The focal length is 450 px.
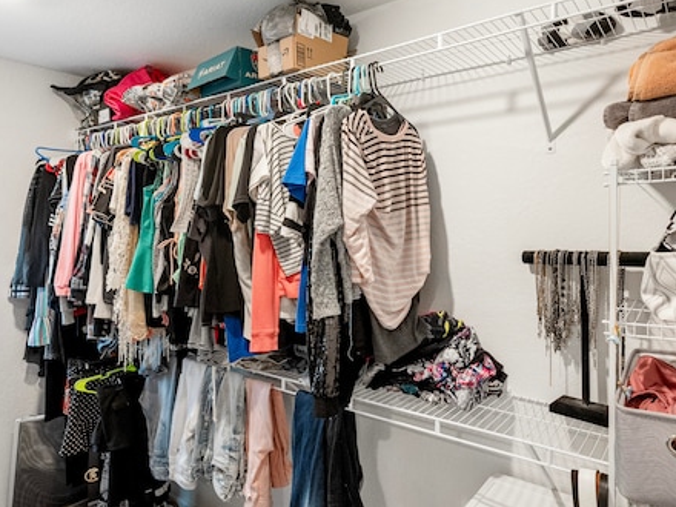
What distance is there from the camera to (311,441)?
1740 mm

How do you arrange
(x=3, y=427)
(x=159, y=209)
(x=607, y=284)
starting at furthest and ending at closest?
1. (x=3, y=427)
2. (x=159, y=209)
3. (x=607, y=284)

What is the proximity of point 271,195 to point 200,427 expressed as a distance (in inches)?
48.1

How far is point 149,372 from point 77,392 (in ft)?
1.61

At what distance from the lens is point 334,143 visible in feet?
4.75

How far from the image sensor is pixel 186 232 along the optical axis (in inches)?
70.4

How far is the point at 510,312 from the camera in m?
1.53

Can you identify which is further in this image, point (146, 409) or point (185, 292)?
point (146, 409)

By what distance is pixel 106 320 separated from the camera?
7.60 feet

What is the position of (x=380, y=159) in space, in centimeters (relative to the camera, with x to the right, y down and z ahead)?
(15, -32, 150)

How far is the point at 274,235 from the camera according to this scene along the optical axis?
1.52 metres

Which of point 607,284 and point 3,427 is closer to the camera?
point 607,284

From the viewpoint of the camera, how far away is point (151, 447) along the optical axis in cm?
243

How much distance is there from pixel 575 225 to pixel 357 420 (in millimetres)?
1193

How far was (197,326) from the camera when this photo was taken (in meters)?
1.90

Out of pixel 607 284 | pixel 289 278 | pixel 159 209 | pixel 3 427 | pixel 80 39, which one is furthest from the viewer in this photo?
pixel 3 427

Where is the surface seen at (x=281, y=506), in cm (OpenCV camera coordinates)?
(-25, 120, 226)

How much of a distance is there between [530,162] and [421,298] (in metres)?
0.66

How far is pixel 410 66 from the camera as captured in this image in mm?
1690

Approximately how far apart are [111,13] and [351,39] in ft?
3.38

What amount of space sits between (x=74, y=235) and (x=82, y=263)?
0.62ft

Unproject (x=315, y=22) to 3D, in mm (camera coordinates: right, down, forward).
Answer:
(-81, -902, 1743)

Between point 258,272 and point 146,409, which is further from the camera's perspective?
point 146,409
